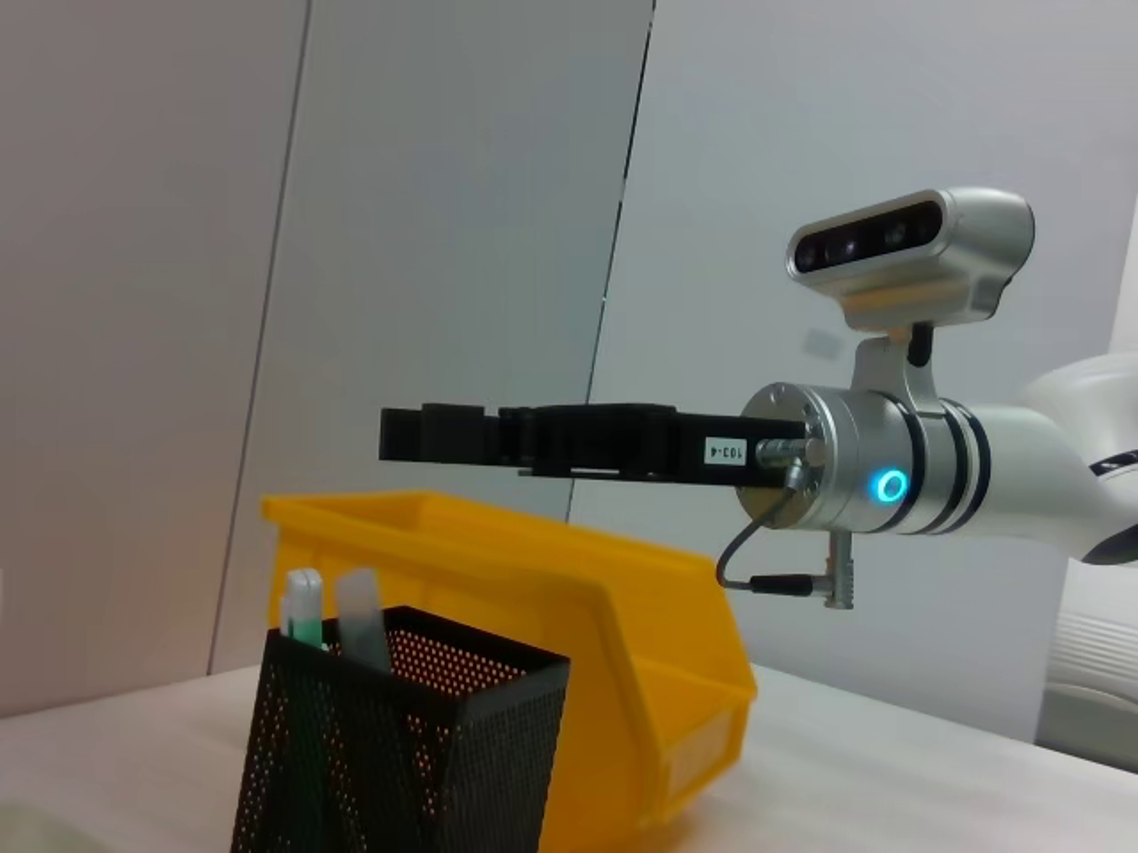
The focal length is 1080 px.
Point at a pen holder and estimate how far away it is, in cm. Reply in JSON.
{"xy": [424, 756], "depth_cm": 30.7}
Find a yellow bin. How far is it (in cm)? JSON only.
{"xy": [662, 683], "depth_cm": 56.4}
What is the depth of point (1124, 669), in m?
2.552
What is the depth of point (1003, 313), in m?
0.833
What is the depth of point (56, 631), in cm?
53.6
